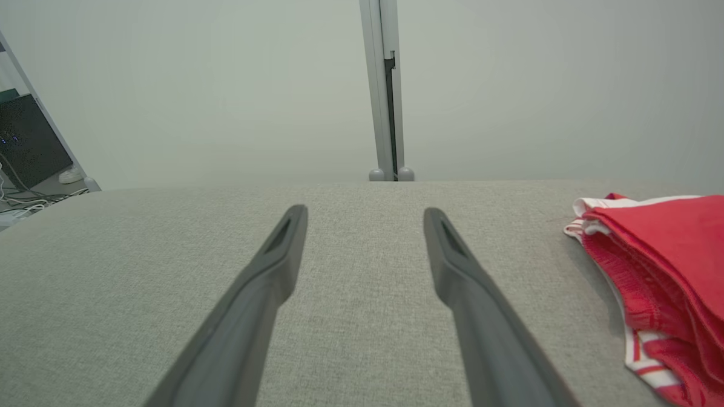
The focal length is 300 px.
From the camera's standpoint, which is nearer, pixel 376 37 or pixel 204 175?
pixel 376 37

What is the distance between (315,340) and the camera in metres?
0.22

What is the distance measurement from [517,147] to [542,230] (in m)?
0.41

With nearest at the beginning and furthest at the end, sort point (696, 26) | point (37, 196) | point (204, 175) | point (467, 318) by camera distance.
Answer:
1. point (467, 318)
2. point (696, 26)
3. point (204, 175)
4. point (37, 196)

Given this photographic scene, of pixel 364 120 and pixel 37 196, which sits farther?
pixel 37 196

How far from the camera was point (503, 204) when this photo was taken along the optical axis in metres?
0.35

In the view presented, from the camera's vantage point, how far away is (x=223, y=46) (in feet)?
2.12

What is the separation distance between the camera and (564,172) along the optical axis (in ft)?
2.11

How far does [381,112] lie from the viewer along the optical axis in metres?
0.66

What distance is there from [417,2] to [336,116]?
0.910 ft

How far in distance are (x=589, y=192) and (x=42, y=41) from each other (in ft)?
4.00

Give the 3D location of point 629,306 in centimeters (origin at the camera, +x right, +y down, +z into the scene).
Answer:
(17.0, 6.6, 18.1)

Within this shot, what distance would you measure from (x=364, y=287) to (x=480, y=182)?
0.24m

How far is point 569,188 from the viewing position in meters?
0.37

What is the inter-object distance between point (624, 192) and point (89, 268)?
62.3cm

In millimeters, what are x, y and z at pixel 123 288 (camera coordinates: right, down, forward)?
(-231, 83, 288)

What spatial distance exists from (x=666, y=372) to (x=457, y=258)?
0.19m

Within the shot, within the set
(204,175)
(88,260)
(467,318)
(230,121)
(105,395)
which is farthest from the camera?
(204,175)

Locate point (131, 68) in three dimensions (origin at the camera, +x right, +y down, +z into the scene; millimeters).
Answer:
(-565, -331, 717)

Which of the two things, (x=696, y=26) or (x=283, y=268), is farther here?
(x=696, y=26)

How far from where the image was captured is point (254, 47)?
635 mm

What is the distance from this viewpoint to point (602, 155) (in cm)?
60.5

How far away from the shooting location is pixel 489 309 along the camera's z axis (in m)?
0.07
